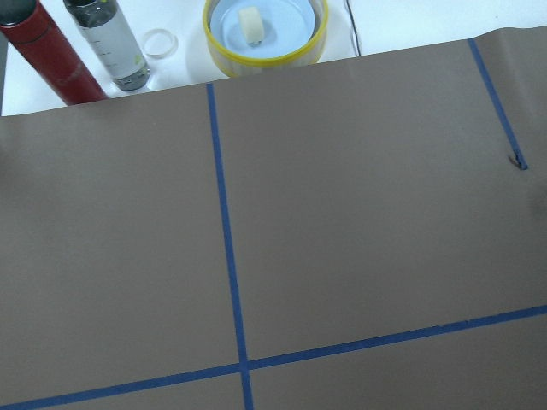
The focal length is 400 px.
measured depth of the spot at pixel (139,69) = 21.0 in
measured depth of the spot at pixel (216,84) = 20.2 in
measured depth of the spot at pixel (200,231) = 18.0 in
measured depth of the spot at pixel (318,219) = 18.5 in
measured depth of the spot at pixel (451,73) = 21.4 in
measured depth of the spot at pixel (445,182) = 19.5 in
